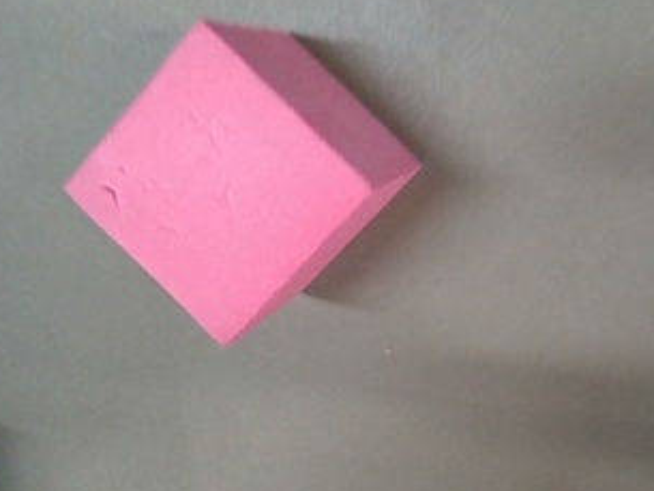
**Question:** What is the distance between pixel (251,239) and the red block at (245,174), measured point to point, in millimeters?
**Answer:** 16mm.

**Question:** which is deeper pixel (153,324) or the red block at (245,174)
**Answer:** Pixel (153,324).

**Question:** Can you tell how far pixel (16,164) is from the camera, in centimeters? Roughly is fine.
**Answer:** 30cm.

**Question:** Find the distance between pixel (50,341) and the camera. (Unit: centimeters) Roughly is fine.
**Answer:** 31cm.

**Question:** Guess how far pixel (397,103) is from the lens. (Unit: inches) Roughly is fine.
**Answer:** 10in.

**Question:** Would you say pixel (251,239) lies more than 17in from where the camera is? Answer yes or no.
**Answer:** No.

